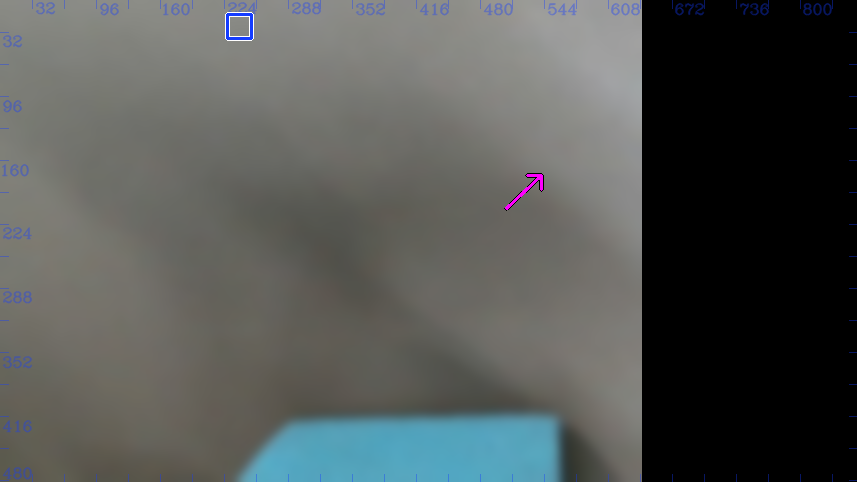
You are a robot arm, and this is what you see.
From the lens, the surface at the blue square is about 18.4 centimetres away.
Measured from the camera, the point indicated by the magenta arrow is 16.4 centimetres away.
